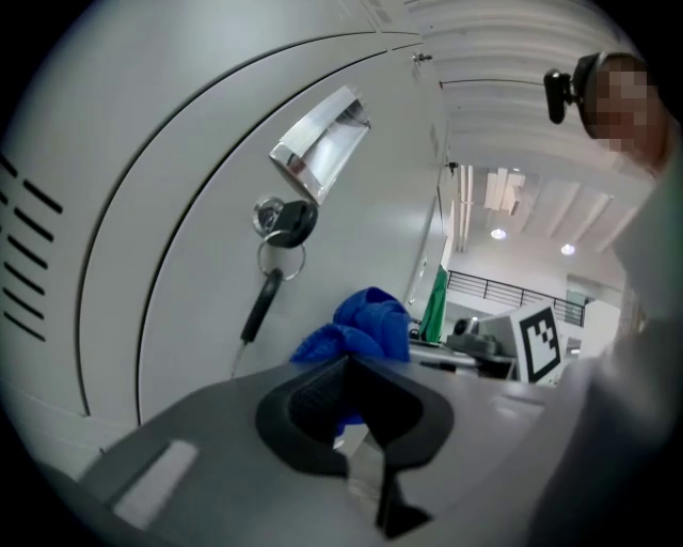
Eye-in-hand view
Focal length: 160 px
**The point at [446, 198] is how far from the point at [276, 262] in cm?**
55.0 cm

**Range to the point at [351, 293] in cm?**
14.9 cm

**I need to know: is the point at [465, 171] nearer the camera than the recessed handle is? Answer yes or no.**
no

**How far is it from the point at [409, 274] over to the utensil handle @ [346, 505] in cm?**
not visible

